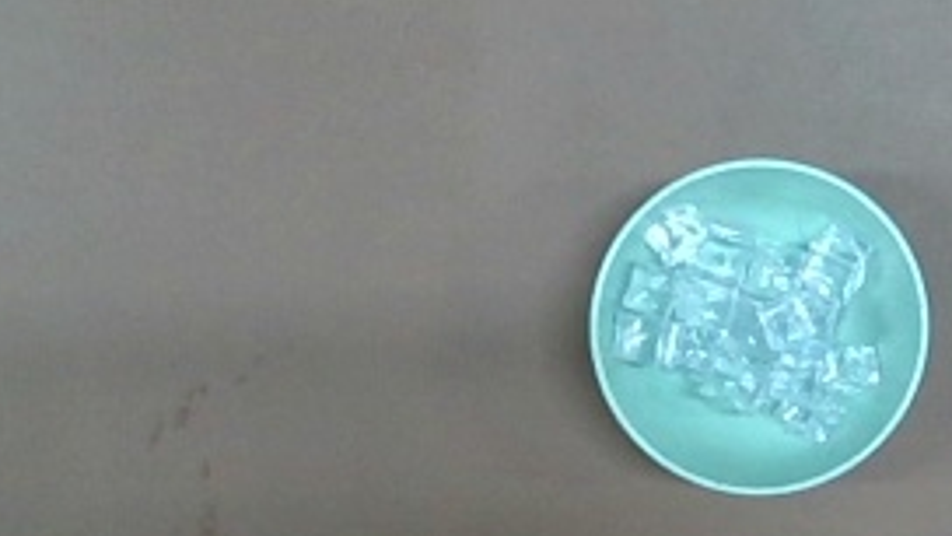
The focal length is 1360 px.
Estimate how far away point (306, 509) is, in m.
0.61
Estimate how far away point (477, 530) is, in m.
0.61
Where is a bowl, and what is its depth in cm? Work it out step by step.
Position in the image: (911, 369)
Opposite edges: (589, 327), (929, 327)
Span in pixels = 929 − 589 = 340 px
True span ≈ 13.6 cm
Depth = focal length × true span ÷ span in pixels = 1360 × 13.6 ÷ 340 = 54.4 cm
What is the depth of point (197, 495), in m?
0.61
